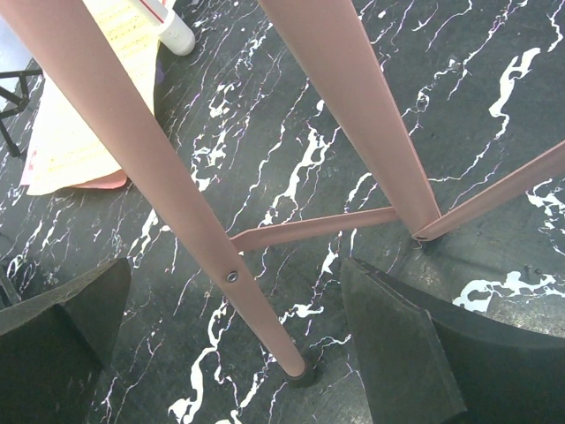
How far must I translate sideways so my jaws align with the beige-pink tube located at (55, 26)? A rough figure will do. Left: 4 centimetres
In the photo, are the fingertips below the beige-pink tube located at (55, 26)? Yes
